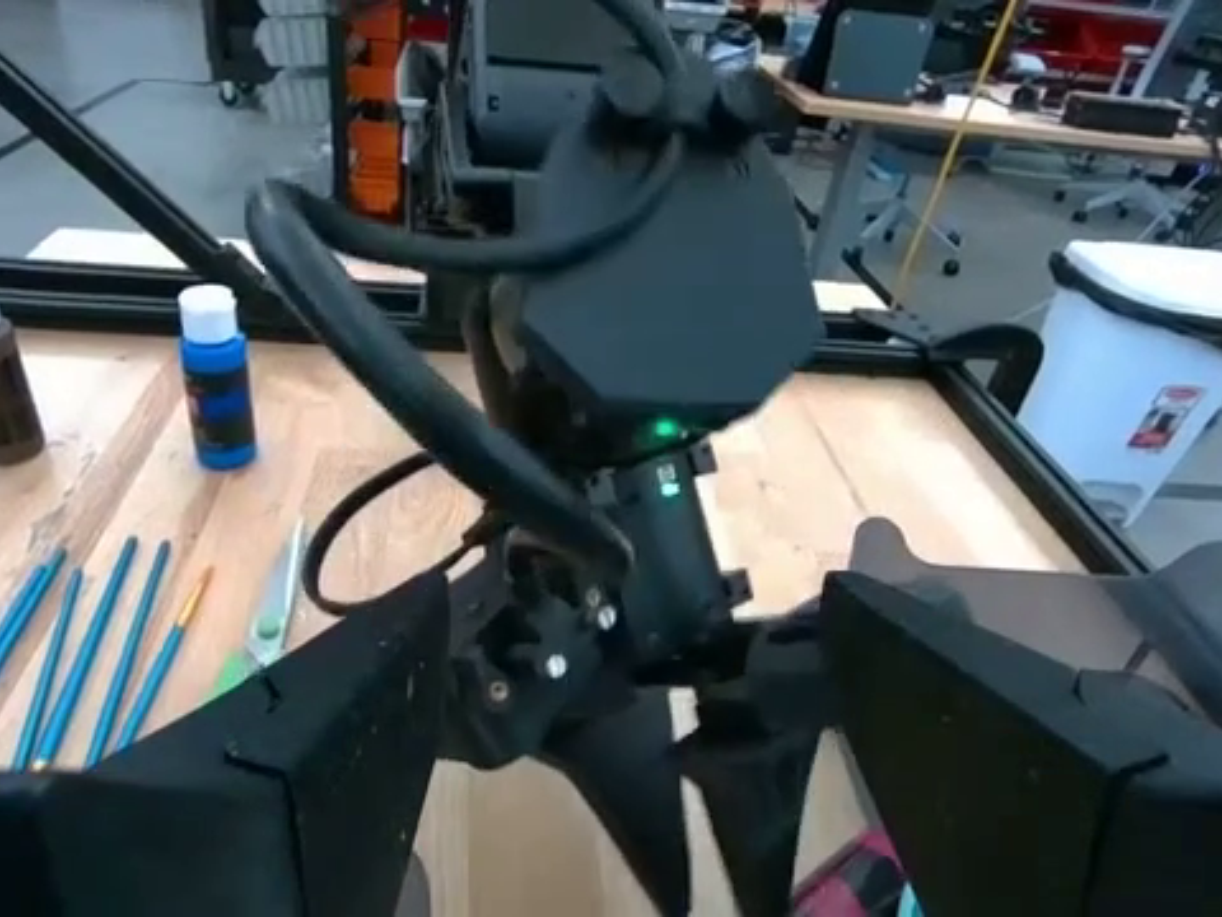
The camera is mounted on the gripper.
(1) How wide is the blue bottle seen at [212, 375] from the gripper's point of view (mm)? No need to be exact. Answer in a sentence.
Solution: My estimate is 32 mm.
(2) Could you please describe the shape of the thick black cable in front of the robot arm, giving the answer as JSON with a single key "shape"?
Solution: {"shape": "curved loop"}
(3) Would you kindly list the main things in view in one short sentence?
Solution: In view are a black robot arm and gripper, paint bottles, paintbrushes, scissors, a wooden table, a white bin and some office furniture.
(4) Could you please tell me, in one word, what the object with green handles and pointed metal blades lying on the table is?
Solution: Scissors
(5) How far does the blue bottle seen at [212, 375] lie from the point of view of this shot (mm)? No need to be exact. Answer in a sentence.
Solution: The camera is 425 mm from the blue bottle seen at [212, 375].
(6) Next: overall length of the blue bottle seen at [212, 375]. [mm] No need to be exact. Tell me briefly.
Solution: close to 101 mm
